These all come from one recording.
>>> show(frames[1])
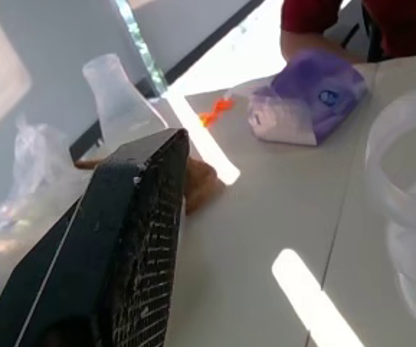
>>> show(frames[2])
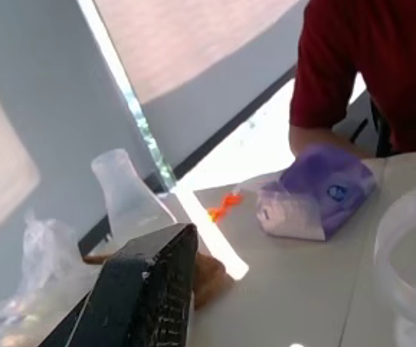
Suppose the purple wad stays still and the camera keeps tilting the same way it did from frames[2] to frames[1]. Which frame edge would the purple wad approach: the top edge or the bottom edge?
the top edge
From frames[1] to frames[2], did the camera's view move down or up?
up
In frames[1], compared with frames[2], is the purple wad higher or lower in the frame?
higher
